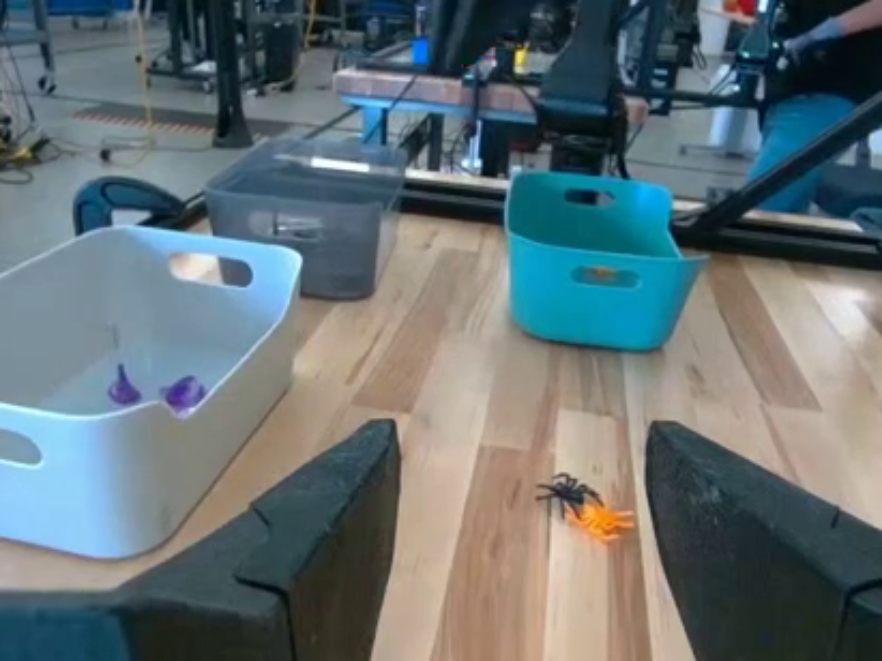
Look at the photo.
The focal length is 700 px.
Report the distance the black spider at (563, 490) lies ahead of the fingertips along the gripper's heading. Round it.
The black spider at (563, 490) is 0.23m ahead.
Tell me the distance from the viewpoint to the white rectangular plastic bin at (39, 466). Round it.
Maybe 0.28m.
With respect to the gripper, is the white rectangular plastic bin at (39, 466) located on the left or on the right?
I'd say left.
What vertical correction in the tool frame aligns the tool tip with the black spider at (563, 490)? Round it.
The gripper should go 0.15m down.
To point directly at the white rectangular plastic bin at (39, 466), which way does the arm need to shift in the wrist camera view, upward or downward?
Go down.
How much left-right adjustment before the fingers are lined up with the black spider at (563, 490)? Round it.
Roughly 0.04m right for the black spider at (563, 490).
